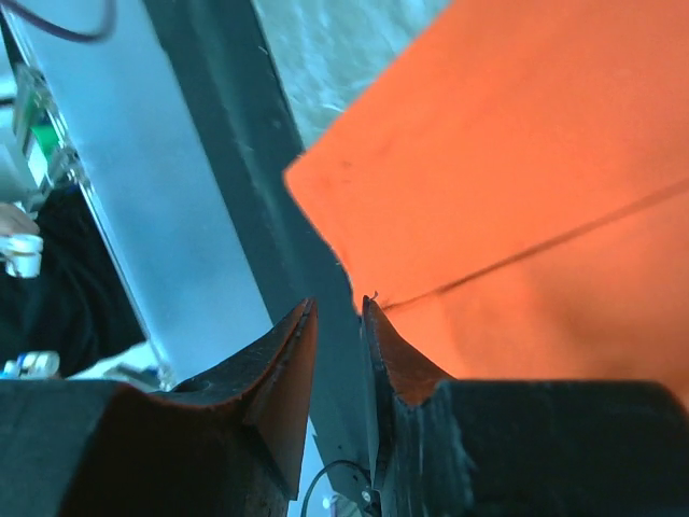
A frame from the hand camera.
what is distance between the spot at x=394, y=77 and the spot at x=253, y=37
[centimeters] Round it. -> It comes to 12 centimeters.
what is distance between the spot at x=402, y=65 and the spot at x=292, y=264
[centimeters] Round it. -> It comes to 18 centimeters.
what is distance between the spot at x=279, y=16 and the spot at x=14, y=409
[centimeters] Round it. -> It comes to 28 centimeters.
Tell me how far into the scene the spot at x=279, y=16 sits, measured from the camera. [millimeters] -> 260 millimeters, roughly.
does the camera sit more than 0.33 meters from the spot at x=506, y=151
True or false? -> false
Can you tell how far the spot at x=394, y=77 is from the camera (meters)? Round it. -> Around 0.22 meters.
